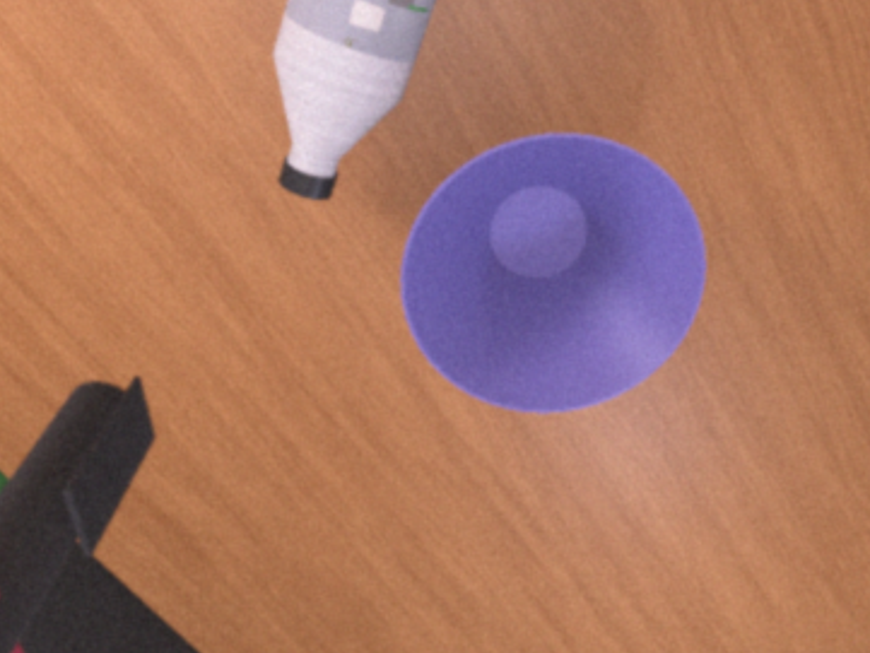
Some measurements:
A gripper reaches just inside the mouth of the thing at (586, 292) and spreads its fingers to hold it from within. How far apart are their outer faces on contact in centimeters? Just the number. 16.3
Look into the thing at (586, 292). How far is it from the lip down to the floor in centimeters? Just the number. 7.4
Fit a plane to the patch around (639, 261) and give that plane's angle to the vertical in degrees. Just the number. 35
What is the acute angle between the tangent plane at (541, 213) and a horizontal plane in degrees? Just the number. 0
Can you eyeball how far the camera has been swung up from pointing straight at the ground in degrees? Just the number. 28
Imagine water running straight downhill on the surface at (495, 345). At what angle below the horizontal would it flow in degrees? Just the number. 55
